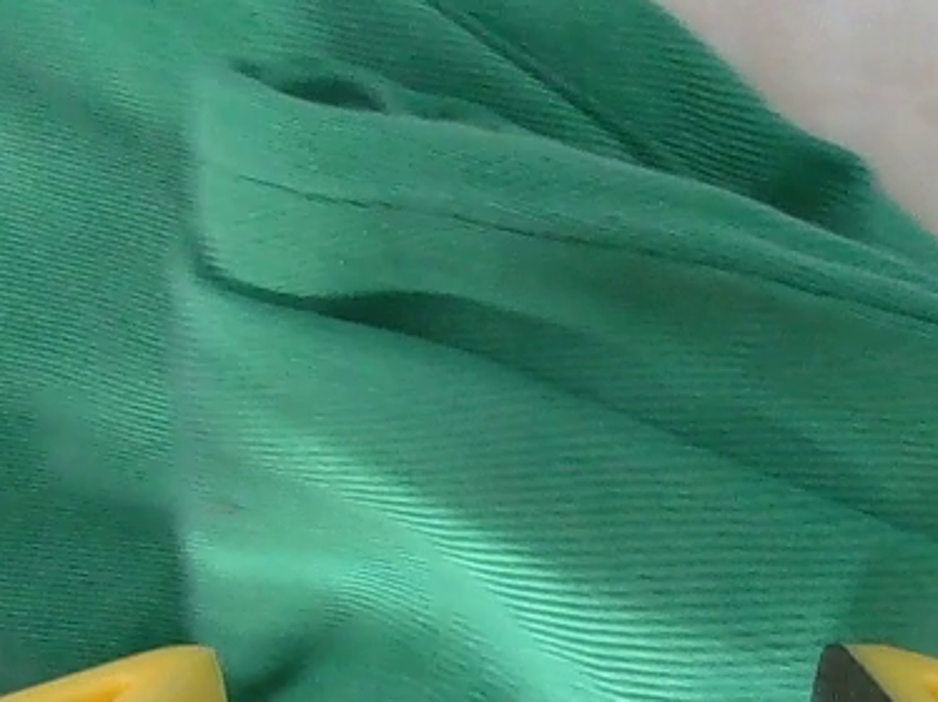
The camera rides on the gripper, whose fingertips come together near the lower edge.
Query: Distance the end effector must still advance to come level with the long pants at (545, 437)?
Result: Approx. 31 millimeters.
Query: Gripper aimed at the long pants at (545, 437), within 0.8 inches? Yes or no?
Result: Yes.
